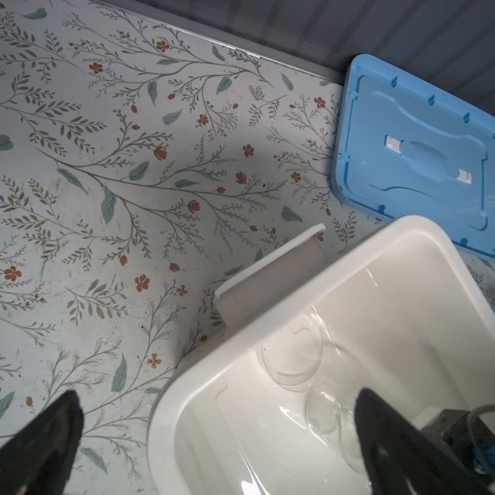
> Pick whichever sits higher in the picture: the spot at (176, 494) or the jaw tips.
The jaw tips.
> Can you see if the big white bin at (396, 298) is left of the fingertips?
No.
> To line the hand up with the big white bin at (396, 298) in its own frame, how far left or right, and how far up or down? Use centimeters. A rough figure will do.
Right 16 cm, then down 6 cm.
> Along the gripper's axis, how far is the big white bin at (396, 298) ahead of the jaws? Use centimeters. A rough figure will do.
13 cm.
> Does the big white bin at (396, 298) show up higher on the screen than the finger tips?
Yes.
